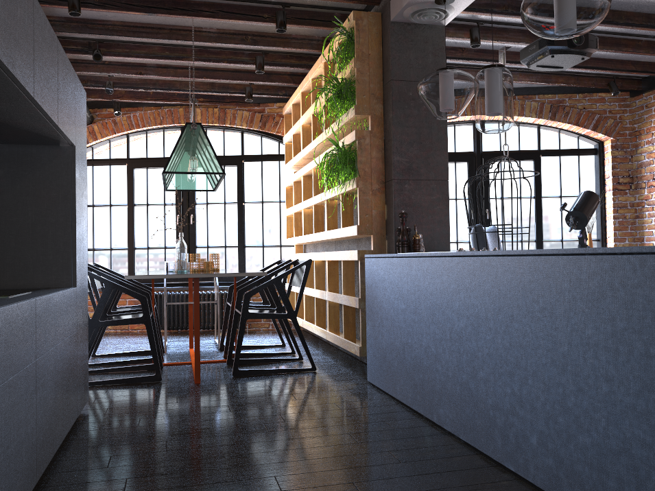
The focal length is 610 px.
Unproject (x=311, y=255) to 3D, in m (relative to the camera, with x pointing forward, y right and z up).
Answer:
(5.55, -0.14, -0.09)

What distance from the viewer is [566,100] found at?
6898 mm

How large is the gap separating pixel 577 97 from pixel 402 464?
5759 millimetres

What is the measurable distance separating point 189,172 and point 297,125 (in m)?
1.89

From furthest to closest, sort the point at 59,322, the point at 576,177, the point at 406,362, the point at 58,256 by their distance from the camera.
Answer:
the point at 576,177
the point at 406,362
the point at 58,256
the point at 59,322

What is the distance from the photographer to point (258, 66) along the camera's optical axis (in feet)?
18.1

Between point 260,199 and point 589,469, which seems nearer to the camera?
point 589,469

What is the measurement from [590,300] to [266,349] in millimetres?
4043

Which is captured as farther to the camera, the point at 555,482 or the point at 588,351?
the point at 555,482

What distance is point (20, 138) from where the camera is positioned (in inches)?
114

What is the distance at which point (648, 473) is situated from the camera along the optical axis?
161cm

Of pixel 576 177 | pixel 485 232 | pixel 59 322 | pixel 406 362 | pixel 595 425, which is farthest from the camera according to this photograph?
pixel 576 177

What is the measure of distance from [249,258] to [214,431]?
41.7 m

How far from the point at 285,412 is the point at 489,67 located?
2091 mm

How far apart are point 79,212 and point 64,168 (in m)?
0.26

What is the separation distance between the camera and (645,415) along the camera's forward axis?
1620 millimetres

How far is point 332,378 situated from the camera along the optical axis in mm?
4172

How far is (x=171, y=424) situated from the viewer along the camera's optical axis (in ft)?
10.1

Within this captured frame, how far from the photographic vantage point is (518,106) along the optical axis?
6.91m

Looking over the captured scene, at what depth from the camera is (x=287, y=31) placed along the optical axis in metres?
5.09

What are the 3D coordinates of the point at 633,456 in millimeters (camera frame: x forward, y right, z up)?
(1666, 841, -580)

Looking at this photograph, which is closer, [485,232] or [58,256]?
[58,256]

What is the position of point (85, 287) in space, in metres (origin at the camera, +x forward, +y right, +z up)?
(3.40, -1.35, -0.23)
